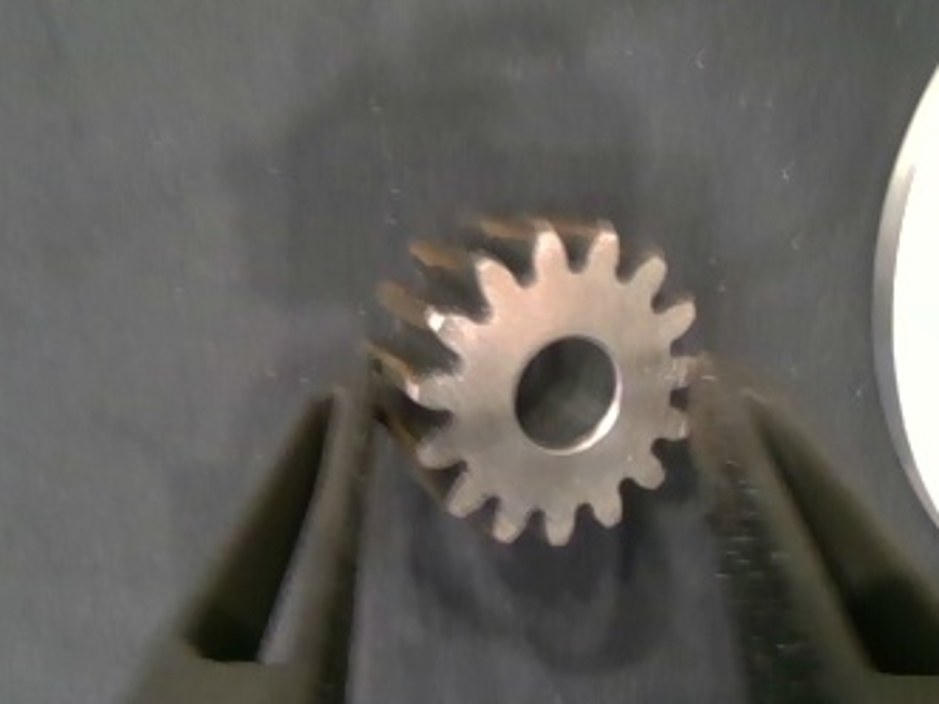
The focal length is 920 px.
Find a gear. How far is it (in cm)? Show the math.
Location: (533, 368)
Opposite edges: (523, 531), (540, 220)
Size in pixels = sqrt((540 - 523)^2 + (531 - 220)^2) = 311 px
Real size: about 4.2 cm
Depth = focal length * real size / size in pixels = 920 * 4.2 / 311 = 12.4 cm
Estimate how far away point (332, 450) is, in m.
0.11
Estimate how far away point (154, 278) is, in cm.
14.3
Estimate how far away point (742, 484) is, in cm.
10.2
